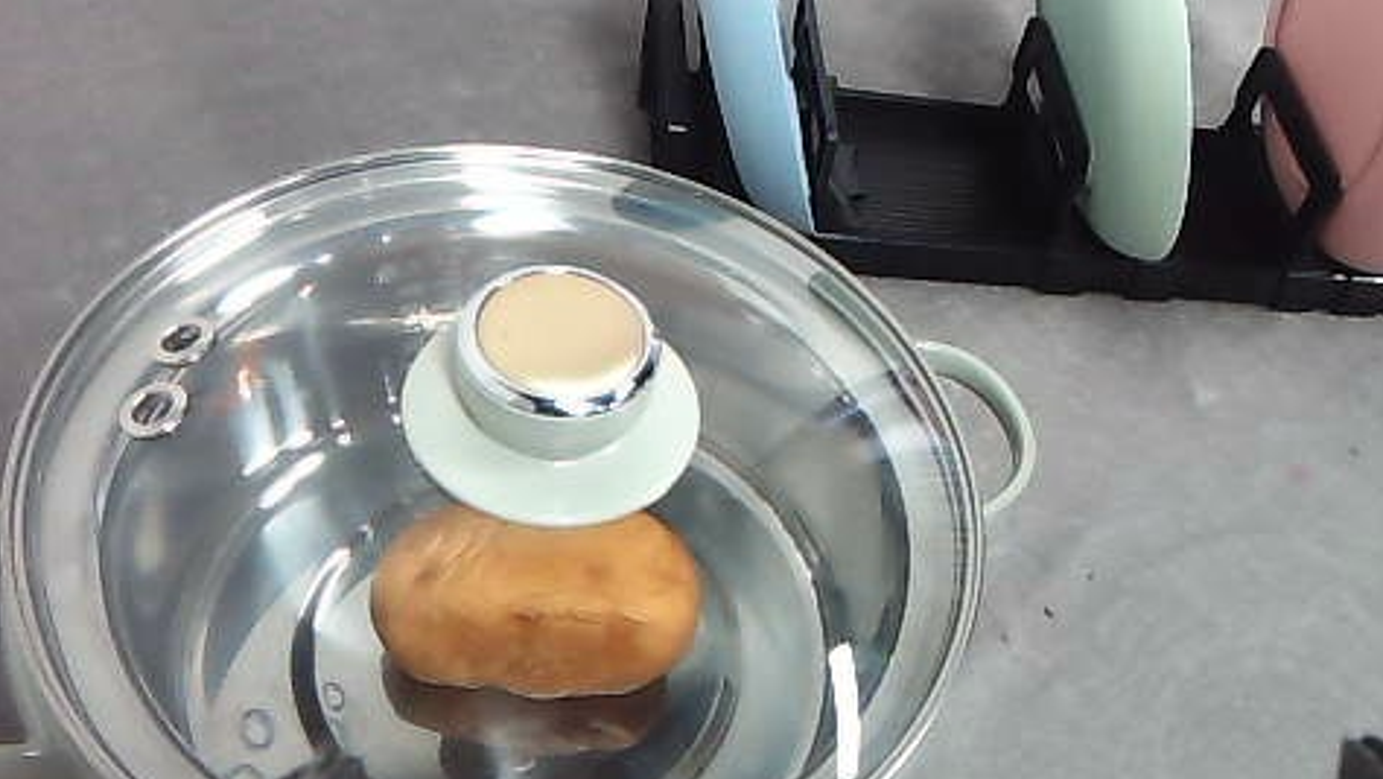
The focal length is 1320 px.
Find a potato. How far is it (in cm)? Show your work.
Position in the image: (488, 602)
Edge pixels: (371, 597), (698, 607)
Size in the image = sqrt((698 - 371)^2 + (607 - 597)^2) = 327 px
Real size ≈ 9.3 cm
Depth = focal length * real size / size in the image = 1320 * 9.3 / 327 = 37.5 cm
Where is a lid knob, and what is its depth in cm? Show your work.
Position in the image: (552, 407)
Edge pixels: (458, 312), (649, 504)
Size in the image = sqrt((649 - 458)^2 + (504 - 312)^2) = 271 px
Real size ≈ 6.3 cm
Depth = focal length * real size / size in the image = 1320 * 6.3 / 271 = 30.7 cm
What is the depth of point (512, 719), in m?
0.413
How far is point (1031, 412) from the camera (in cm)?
60.0
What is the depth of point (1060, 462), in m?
0.585
